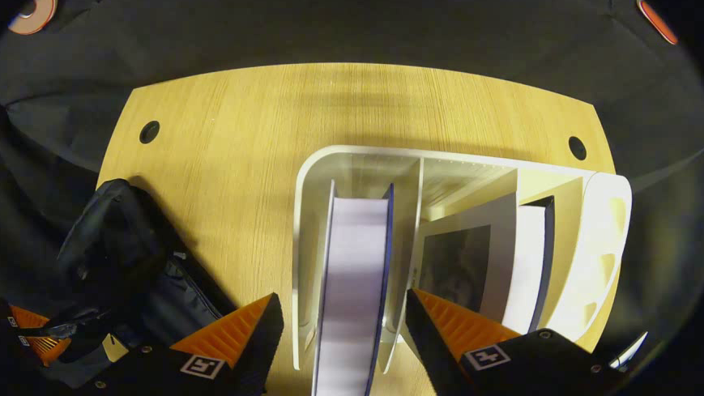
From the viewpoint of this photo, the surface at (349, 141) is 37.5 centimeters away.
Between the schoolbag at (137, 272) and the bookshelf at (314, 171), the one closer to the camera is the bookshelf.
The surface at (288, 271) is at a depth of 33.6 centimeters.
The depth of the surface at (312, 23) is 27.0 centimeters.
